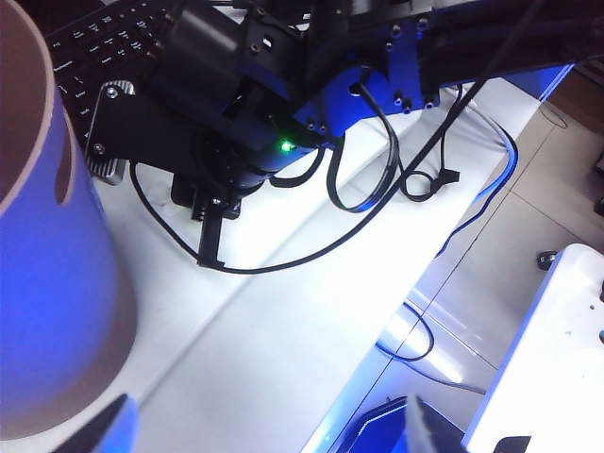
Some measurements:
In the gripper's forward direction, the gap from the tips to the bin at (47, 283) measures 0.081m.
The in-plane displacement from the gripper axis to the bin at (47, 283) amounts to 0.102m left and 0.029m down.
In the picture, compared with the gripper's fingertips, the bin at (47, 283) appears higher.
